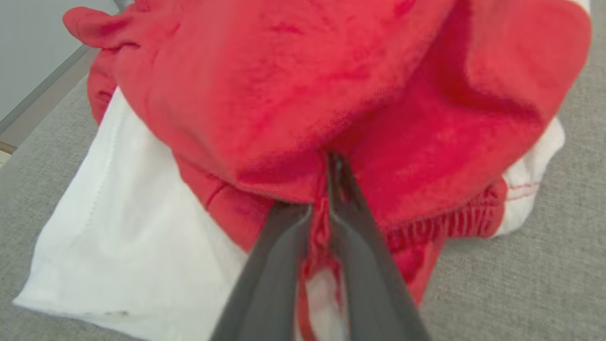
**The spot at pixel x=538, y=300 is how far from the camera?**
11.5 centimeters, roughly.

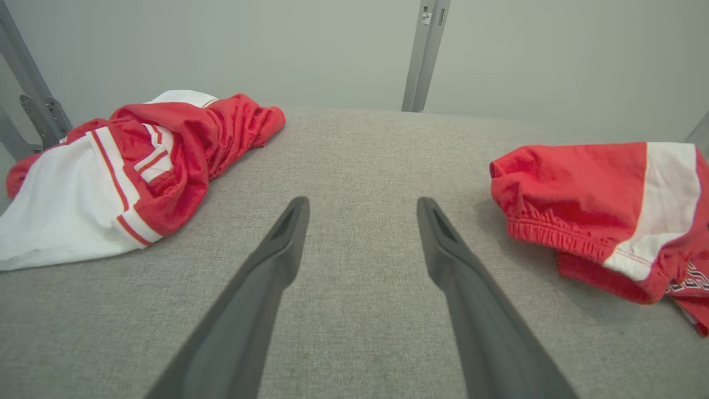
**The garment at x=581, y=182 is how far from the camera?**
19.7 centimeters, roughly.

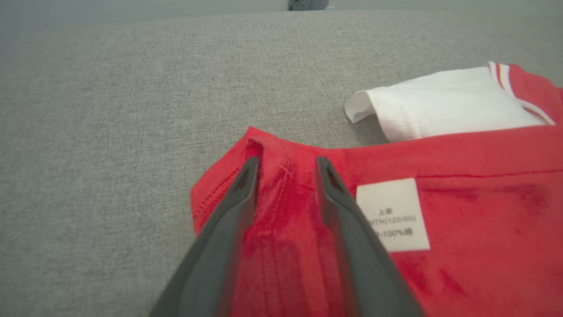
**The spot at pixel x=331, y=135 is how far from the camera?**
13.3 centimeters, roughly.

